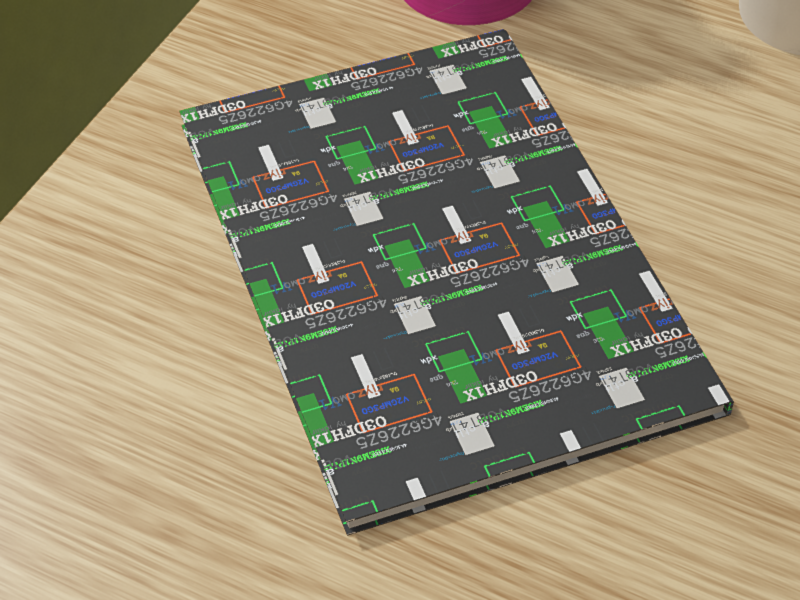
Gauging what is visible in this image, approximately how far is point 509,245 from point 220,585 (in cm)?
17.8

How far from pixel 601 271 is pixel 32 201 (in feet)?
0.756

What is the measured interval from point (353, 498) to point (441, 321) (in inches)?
3.32

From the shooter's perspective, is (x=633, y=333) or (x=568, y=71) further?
(x=568, y=71)

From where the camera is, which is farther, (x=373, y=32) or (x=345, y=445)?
(x=373, y=32)

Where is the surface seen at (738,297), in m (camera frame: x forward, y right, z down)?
(0.652, 0.130, -0.001)

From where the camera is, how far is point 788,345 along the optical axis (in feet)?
2.088

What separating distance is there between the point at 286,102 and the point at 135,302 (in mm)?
115

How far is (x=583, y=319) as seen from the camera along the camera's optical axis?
63.3cm

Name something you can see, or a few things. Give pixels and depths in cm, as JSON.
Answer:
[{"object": "book", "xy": [443, 279], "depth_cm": 64.7}]

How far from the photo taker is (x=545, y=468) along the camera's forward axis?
600 millimetres

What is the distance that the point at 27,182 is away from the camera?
1.226 meters

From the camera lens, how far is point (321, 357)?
0.623 m

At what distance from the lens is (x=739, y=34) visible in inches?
29.49

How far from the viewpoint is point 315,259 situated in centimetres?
65.4

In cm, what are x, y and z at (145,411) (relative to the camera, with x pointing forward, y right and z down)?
(61.9, -9.3, 4.1)

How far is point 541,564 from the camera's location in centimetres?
57.6
